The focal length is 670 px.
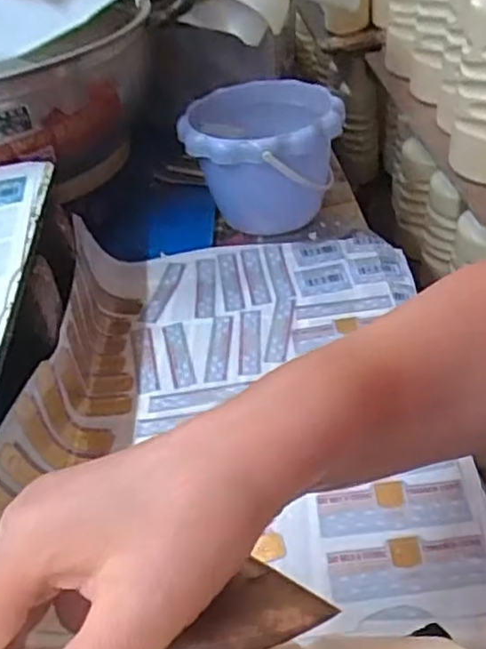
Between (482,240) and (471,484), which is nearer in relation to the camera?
(471,484)

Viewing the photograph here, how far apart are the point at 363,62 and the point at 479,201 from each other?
0.593 m

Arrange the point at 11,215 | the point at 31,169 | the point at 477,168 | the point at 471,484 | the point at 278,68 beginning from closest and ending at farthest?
the point at 471,484
the point at 11,215
the point at 31,169
the point at 477,168
the point at 278,68

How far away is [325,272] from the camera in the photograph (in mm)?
647

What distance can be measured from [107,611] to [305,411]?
0.092 meters

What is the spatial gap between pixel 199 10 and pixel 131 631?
2.332ft

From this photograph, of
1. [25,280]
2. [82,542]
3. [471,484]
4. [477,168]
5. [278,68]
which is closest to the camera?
[82,542]

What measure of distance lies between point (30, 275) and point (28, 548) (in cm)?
29.6

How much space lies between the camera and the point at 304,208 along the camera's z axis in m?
0.701

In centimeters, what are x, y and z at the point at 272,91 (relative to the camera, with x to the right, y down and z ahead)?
(3.2, -24.7, 72.9)

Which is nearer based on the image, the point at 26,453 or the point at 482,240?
the point at 26,453

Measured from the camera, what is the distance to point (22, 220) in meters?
0.504

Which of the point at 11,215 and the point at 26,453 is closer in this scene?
the point at 26,453

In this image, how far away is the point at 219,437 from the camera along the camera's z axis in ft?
0.737

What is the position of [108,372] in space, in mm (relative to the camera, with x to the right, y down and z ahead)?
(-111, 40, 569)

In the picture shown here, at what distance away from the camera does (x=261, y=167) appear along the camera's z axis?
0.631 meters

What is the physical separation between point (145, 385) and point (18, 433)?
121 mm

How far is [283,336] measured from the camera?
1.880 ft

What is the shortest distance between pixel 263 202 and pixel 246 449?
497 millimetres

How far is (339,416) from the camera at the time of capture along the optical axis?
0.798 feet

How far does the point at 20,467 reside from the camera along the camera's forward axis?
449mm

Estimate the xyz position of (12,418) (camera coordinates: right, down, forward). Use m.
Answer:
(-0.149, 0.062, 0.449)

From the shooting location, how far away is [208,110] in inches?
28.52
